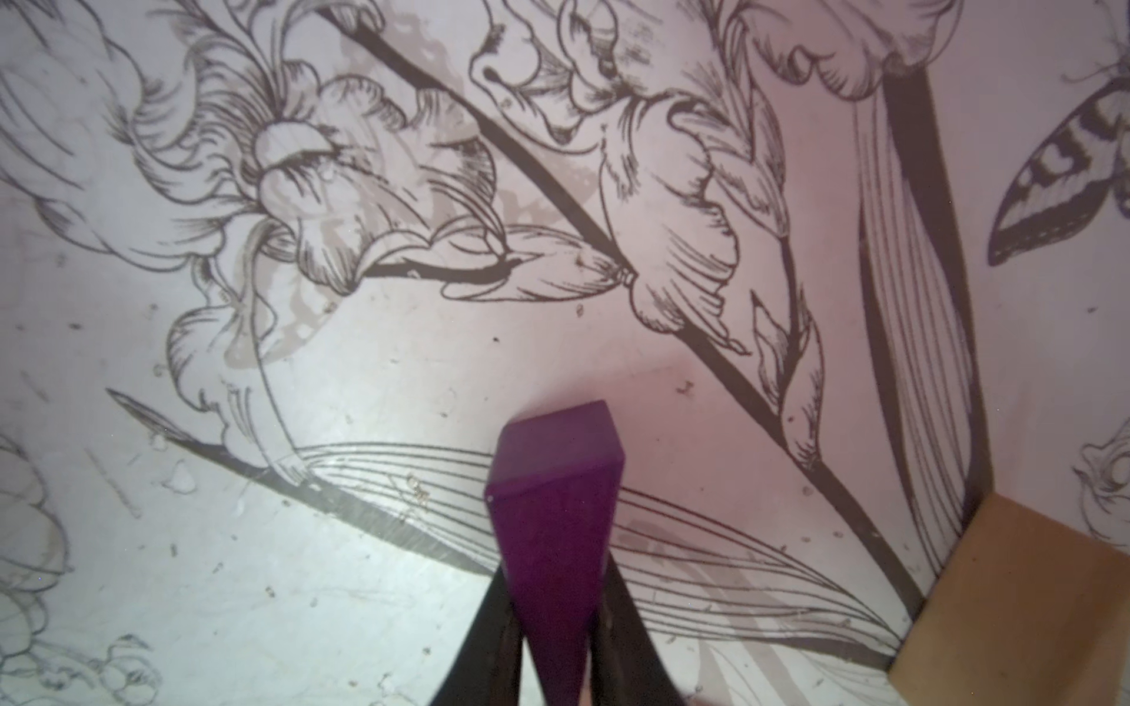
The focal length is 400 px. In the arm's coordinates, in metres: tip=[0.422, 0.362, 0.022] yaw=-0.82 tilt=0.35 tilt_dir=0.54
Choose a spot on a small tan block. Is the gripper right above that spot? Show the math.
Small tan block: pixel (1022, 628)
Spot straight below the gripper: (559, 572)
Gap right in the picture ≈ 0.111 m
Gap up in the picture ≈ -0.012 m
Picture right, in the arm's axes = (cos(yaw), sin(yaw)) = (cos(-0.82), sin(-0.82)) = (0.682, -0.731)
Picture up, in the arm's axes = (-sin(yaw), cos(yaw)) = (0.731, 0.682)
Move = gap right * picture right + gap up * picture up = 0.111 * (0.682, -0.731) + (-0.012) * (0.731, 0.682) = (0.067, -0.089) m
Target = tip + move = (0.422, 0.362) + (0.067, -0.089) = (0.489, 0.273) m
Distance to move = sqrt(0.067^2 + (-0.089)^2) = 0.111 m
Lined up (within 0.02 m)? 0.111 >= 0.02, so no
